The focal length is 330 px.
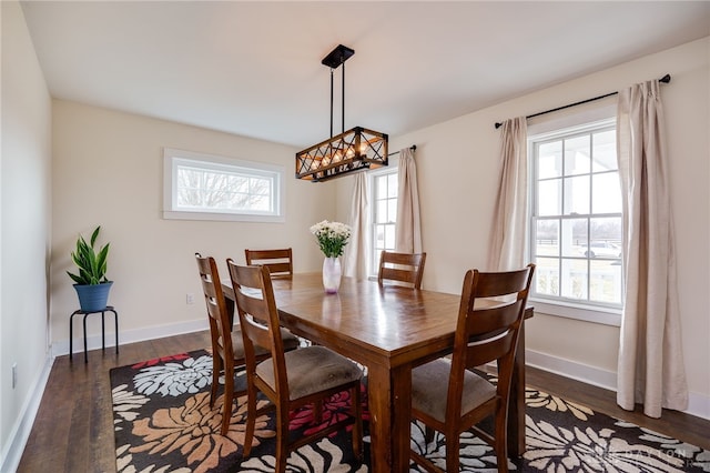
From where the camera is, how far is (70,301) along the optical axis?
3.23 meters

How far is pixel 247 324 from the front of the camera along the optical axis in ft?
5.16

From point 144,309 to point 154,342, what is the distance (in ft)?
1.28

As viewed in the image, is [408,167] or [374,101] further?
[408,167]

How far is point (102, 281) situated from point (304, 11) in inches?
120

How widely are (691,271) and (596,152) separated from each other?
1.09 m

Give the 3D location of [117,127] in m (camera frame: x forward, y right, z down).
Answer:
(3.47, -2.52, -1.16)

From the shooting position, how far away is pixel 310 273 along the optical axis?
3.21 meters

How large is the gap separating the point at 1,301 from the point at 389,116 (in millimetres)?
3320

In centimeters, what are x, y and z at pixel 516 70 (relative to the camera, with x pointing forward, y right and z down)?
(259, 127, -131)

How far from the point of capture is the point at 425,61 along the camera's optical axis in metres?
2.48

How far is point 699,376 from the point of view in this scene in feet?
7.05

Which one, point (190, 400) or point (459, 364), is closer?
point (459, 364)

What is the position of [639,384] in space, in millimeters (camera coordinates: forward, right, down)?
(2314, 2007, 1044)

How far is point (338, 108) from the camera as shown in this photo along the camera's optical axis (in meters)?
3.38

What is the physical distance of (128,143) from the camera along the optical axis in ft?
11.6

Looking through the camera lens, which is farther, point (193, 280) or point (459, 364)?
point (193, 280)

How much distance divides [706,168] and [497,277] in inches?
80.5

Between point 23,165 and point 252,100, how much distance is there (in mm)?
1782

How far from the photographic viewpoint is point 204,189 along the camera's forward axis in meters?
4.13

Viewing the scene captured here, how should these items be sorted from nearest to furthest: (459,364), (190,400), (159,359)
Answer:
(459,364) → (190,400) → (159,359)

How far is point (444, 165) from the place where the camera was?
3.70m

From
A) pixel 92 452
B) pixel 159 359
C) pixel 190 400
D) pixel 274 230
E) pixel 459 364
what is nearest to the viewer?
pixel 459 364
